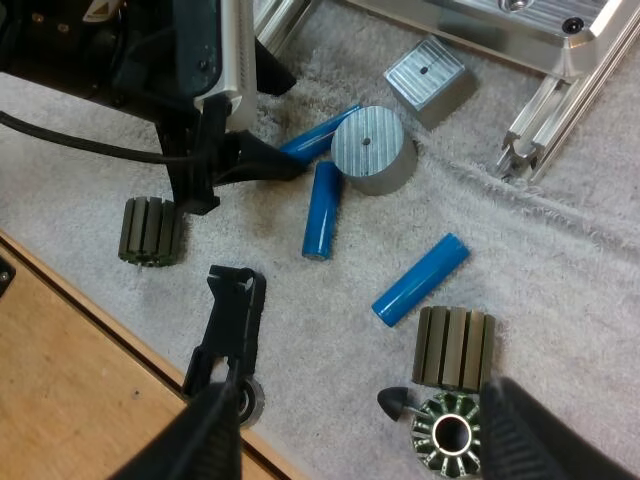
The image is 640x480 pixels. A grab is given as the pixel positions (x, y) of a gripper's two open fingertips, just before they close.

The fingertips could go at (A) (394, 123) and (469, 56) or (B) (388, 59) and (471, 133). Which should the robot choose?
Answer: B

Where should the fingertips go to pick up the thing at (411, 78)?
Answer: [[397, 57], [471, 125]]

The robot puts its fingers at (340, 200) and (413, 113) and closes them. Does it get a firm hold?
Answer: No

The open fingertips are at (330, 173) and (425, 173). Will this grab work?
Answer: Yes

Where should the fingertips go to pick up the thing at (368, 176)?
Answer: [[335, 169], [424, 148]]

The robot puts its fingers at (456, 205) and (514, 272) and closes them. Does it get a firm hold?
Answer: No

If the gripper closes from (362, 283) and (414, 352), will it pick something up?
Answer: Yes

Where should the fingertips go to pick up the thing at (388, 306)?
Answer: [[401, 261], [445, 306]]

